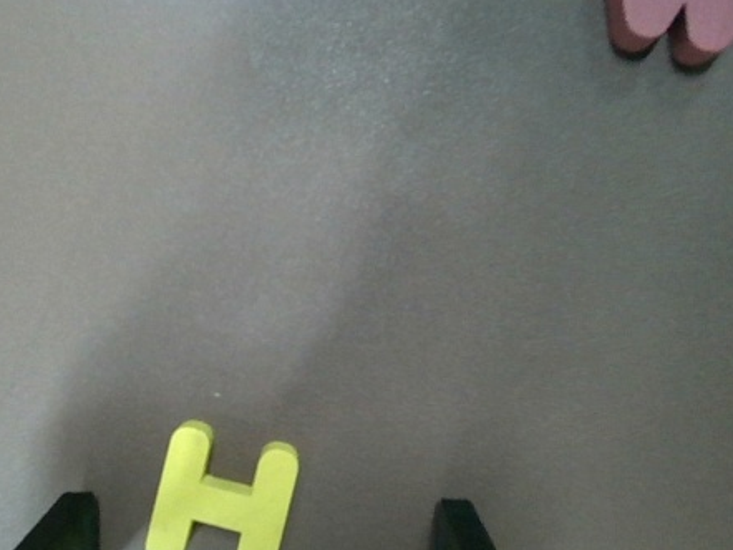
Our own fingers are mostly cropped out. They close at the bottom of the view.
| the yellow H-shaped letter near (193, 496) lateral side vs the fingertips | Left |
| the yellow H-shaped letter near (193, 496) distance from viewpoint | 143 millimeters |
